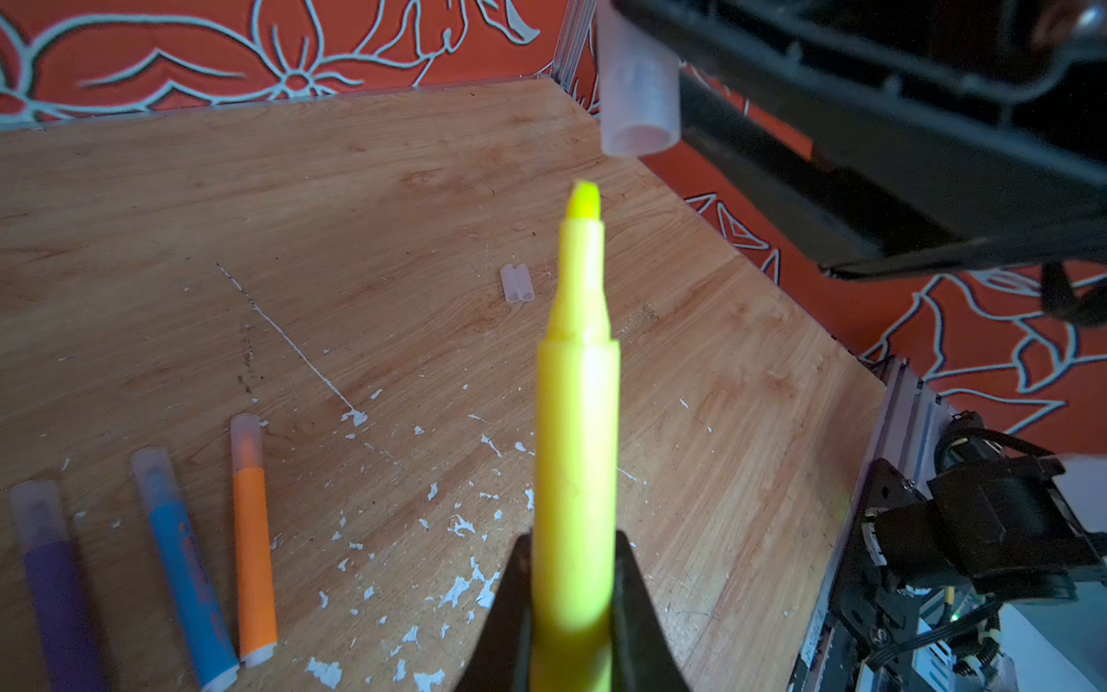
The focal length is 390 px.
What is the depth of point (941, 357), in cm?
55.4
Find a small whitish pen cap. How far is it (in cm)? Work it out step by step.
Pixel: (151, 467)
Edge pixels: (145, 448), (163, 504)
Size in pixels = √((163 - 145)² + (504 - 448)²) = 59 px
True size ≈ 3.6 cm
Depth = focal length · true size / size in pixels = 390 · 3.6 / 59 = 23.8 cm
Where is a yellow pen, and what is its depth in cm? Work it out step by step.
Pixel: (578, 352)
Edge pixels: (536, 436), (617, 438)
Size in pixels = √((617 - 536)² + (438 - 436)²) = 81 px
True size ≈ 1.4 cm
Depth = focal length · true size / size in pixels = 390 · 1.4 / 81 = 6.7 cm
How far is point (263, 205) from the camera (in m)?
0.362
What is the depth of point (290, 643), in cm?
21.6
